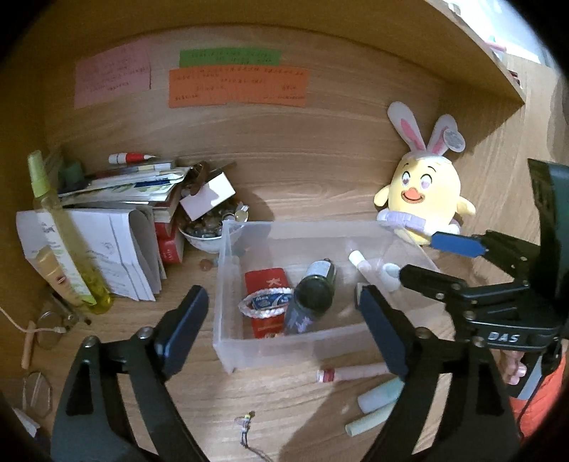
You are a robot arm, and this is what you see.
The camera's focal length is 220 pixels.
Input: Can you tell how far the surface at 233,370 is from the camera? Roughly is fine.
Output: 18 centimetres
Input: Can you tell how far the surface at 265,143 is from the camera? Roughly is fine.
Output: 33 centimetres
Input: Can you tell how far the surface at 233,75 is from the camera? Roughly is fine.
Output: 25 centimetres
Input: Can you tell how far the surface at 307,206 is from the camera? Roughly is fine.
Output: 42 centimetres
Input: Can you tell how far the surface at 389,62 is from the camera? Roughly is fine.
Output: 27 centimetres
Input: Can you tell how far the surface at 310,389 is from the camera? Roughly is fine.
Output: 17 centimetres
